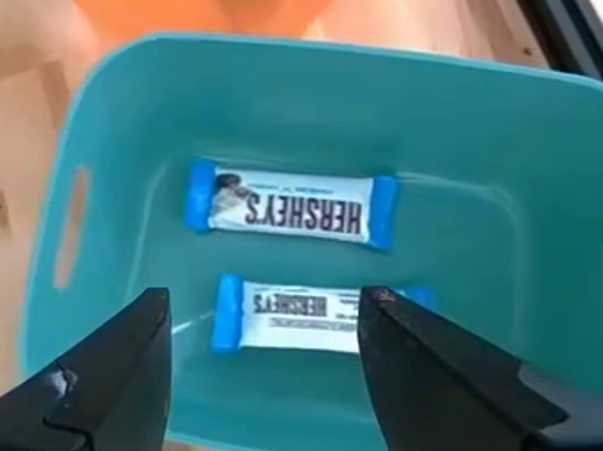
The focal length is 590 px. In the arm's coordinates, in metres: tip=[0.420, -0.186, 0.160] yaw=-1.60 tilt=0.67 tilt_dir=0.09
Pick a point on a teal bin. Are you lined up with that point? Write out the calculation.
Teal bin: at (553, 135)
Spot straight below the gripper: (282, 367)
Offset right in the picture ≈ 0.104 m
Offset up in the picture ≈ 0.080 m
Picture right, in the arm's axes = (cos(yaw), sin(yaw)) = (cos(-1.60), sin(-1.60)) = (-0.029, -1.000)
Picture up, in the arm's axes = (-sin(yaw), cos(yaw)) = (1.000, -0.029)
Move = offset right × picture right + offset up × picture up = 0.104 × (-0.029, -1.000) + 0.080 × (1.000, -0.029) = (0.077, -0.106) m
Goal = tip + move = (0.420, -0.186) + (0.077, -0.106) = (0.497, -0.292) m
Distance to move = √(0.077² + (-0.106)²) = 0.131 m
Lined up (within 0.02 m)? 0.131 ≥ 0.02, so no
